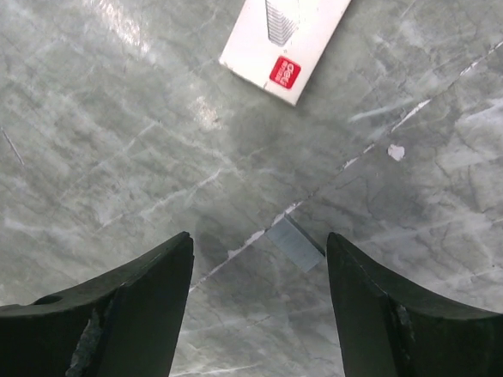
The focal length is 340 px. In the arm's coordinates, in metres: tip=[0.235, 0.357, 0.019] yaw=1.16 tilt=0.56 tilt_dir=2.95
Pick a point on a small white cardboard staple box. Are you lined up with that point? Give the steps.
Small white cardboard staple box: at (280, 36)
Spot straight below the gripper: (260, 236)
Offset right in the image ≈ 0.011 m
Offset up in the image ≈ 0.080 m
Image right, in the arm's axes = (cos(yaw), sin(yaw)) = (cos(1.16), sin(1.16)) = (0.399, 0.917)
Image up, in the arm's axes = (-sin(yaw), cos(yaw)) = (-0.917, 0.399)
Move = offset right × image right + offset up × image up = 0.011 × (0.399, 0.917) + 0.080 × (-0.917, 0.399) = (-0.069, 0.042) m
Target = tip + move = (0.235, 0.357) + (-0.069, 0.042) = (0.166, 0.399) m
Distance to move = √((-0.069)² + 0.042²) = 0.081 m
Lined up (within 0.02 m)? 0.081 ≥ 0.02, so no
